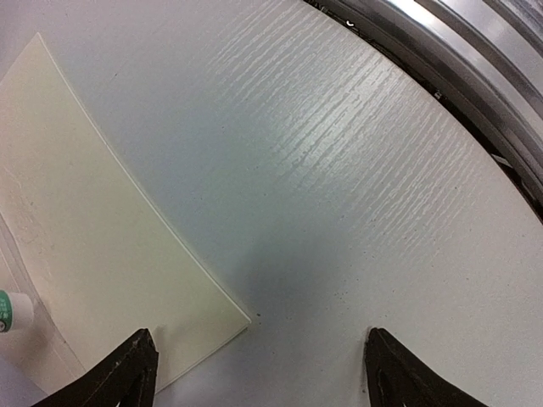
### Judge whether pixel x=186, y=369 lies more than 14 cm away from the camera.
no

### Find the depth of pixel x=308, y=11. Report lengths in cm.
Close to 10 cm.

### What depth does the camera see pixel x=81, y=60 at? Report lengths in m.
I'd say 0.12 m.

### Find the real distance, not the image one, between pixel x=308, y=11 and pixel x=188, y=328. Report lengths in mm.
Approximately 139 mm.

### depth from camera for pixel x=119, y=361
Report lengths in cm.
Roughly 7 cm from the viewpoint.

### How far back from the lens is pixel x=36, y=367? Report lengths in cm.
The depth is 12 cm.

